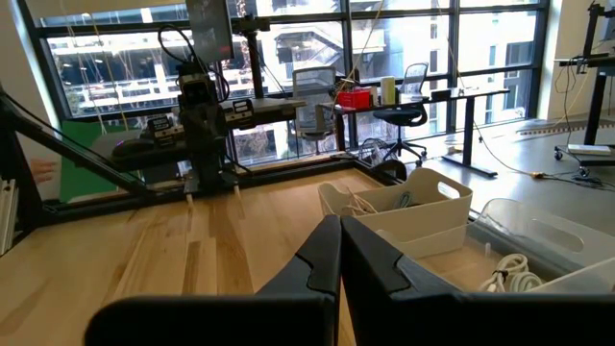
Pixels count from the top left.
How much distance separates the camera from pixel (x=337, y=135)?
2.85 metres
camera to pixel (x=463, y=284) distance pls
0.36 metres
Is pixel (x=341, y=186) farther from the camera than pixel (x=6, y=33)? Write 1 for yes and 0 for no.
0
